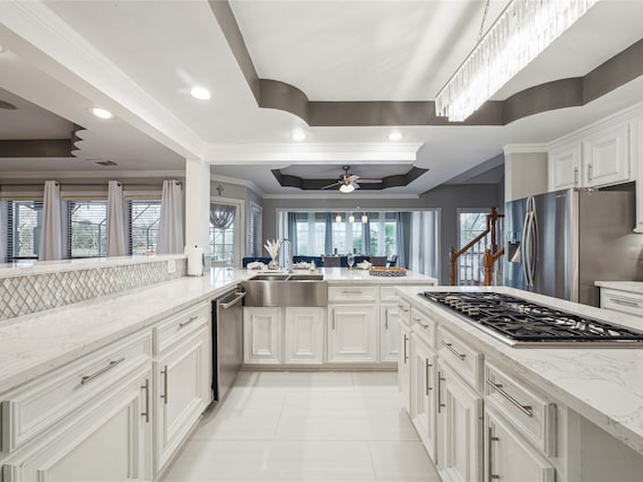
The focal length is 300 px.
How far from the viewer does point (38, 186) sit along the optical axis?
476 cm

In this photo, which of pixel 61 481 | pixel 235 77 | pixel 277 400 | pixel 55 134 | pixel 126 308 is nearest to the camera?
pixel 61 481

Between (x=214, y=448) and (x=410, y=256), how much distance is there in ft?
27.3

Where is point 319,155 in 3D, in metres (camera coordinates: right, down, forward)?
(-0.03, -0.91, 3.24)

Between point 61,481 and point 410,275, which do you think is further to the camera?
point 410,275

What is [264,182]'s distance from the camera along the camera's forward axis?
5.70 m

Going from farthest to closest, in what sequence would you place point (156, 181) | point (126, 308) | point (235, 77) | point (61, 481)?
point (156, 181), point (235, 77), point (126, 308), point (61, 481)

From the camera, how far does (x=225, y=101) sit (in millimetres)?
2238

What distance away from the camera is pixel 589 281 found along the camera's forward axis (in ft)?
8.36

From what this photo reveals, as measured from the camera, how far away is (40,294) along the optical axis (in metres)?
1.36

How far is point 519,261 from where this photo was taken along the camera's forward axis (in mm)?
3131

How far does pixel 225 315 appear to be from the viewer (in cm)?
218

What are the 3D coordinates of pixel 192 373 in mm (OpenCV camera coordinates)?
(-759, 776, 1776)

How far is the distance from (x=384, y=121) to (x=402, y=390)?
2210mm

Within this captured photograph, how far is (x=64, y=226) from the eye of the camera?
4804 millimetres

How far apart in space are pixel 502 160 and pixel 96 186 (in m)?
6.09

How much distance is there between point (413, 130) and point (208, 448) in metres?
2.96

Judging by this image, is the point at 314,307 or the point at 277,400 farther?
the point at 314,307

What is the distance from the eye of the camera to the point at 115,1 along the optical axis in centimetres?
130

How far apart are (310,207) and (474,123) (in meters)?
4.71

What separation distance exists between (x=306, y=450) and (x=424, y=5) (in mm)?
2552

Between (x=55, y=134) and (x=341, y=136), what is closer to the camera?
(x=341, y=136)

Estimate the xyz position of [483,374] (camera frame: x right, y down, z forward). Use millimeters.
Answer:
(553, 458, 1054)
